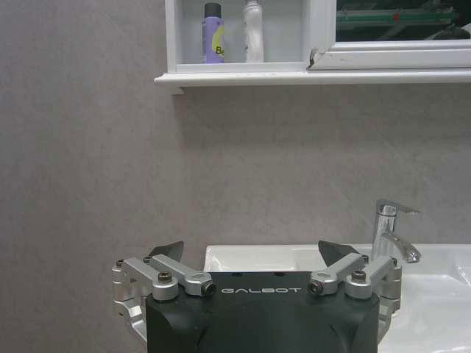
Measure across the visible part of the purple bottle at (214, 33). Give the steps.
Actual span ≈ 4.1 cm
Opposite edges: (202, 33), (223, 33)
Span in pixels = 223 - 202 = 21 px
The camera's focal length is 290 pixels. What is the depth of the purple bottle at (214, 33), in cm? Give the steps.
Depth = focal length · actual span / span in pixels = 290 · 4.1 / 21 = 56.6 cm
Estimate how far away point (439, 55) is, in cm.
54.4
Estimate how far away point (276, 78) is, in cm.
54.5
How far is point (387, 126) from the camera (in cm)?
67.3
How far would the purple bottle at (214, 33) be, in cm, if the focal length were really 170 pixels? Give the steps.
Depth = focal length · actual span / span in pixels = 170 · 4.1 / 21 = 33.2 cm
